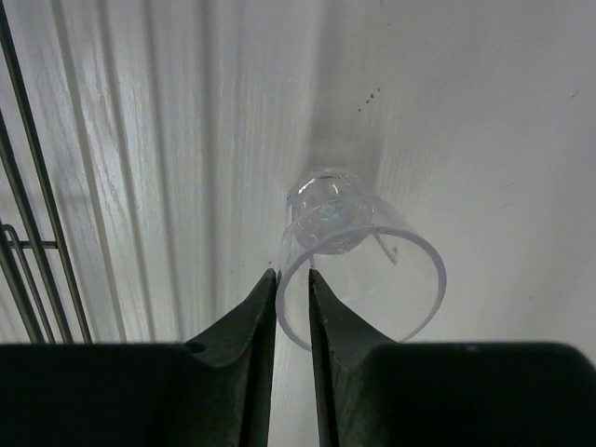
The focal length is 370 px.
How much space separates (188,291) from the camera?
0.21 meters

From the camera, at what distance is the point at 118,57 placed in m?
0.15

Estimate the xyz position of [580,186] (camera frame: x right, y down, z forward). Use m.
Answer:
(0.167, -0.022, 0.211)

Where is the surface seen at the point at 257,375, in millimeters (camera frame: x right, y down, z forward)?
(-8, 30, 71)

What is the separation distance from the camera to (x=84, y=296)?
20.2cm

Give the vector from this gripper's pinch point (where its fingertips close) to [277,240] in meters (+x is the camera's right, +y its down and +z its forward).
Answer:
(-0.008, -0.012, 0.053)

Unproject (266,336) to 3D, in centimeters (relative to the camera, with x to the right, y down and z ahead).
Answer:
(-0.7, 2.8, 9.0)

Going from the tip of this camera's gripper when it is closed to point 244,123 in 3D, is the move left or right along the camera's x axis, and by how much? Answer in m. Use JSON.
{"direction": "left", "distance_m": 0.022}

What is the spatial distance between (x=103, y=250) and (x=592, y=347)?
0.37 m

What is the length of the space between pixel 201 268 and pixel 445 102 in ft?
0.50

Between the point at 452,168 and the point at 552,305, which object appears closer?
the point at 452,168

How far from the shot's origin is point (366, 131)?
17.7 cm

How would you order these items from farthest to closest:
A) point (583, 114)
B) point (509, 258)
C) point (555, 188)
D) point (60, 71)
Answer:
point (509, 258)
point (555, 188)
point (583, 114)
point (60, 71)

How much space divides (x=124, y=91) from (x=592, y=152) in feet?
0.80

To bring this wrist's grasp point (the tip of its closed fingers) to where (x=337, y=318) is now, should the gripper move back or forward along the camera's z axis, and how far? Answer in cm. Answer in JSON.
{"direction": "back", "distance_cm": 5.7}

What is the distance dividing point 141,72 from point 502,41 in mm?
161

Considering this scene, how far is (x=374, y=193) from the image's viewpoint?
0.640ft

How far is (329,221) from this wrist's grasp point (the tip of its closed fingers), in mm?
42

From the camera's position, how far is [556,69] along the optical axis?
17.4 centimetres

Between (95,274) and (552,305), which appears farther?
(552,305)

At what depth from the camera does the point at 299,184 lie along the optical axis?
7.34 inches

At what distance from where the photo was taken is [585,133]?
194 mm

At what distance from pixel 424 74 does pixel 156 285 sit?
0.582 feet

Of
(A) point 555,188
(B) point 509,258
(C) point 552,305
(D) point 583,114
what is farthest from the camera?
(C) point 552,305

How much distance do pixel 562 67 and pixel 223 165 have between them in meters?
0.17

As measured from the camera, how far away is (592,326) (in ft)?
0.92
